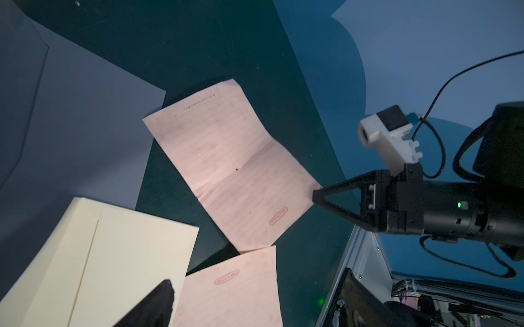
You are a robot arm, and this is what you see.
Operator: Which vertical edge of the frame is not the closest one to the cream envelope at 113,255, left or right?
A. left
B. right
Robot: B
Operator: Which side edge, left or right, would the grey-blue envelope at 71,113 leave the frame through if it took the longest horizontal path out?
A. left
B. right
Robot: B
